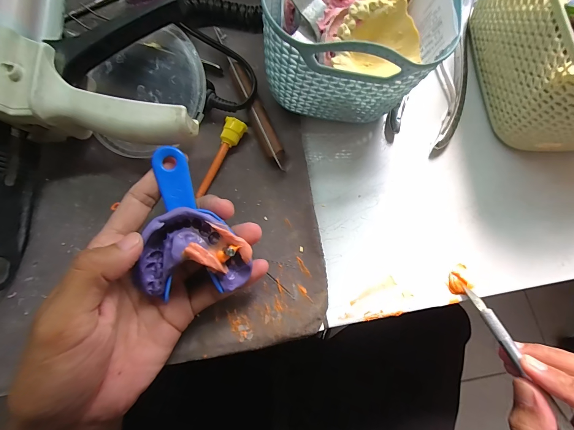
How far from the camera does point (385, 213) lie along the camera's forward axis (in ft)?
0.73

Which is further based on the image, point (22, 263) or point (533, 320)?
point (533, 320)

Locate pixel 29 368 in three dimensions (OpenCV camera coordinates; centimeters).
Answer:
(-11.3, 6.7, 12.5)

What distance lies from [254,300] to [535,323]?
3.830 ft

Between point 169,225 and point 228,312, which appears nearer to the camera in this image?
point 169,225

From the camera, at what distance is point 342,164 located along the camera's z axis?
0.767ft

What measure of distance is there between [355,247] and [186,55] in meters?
0.19

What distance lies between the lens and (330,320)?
0.20 meters

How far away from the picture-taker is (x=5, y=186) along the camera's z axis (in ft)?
0.65

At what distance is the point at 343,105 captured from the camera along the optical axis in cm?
20.4

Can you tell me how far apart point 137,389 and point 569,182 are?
1.125 ft

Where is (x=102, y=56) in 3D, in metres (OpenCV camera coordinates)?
(-0.135, -0.117, 0.209)

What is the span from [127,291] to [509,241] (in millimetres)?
269

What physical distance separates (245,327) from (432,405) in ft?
1.23

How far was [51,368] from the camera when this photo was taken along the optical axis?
12.6cm

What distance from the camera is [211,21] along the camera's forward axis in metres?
0.27

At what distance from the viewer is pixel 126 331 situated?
16.8 cm

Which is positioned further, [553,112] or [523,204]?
[523,204]

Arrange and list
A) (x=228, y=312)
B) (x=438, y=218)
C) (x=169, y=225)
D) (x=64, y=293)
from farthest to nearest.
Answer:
1. (x=438, y=218)
2. (x=228, y=312)
3. (x=169, y=225)
4. (x=64, y=293)

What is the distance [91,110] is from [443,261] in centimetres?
26.5

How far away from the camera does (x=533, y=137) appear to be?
0.21m

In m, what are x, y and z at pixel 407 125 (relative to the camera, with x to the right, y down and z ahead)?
(0.103, -0.076, 0.244)

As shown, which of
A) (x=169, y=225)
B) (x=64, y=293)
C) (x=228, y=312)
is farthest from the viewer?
(x=228, y=312)
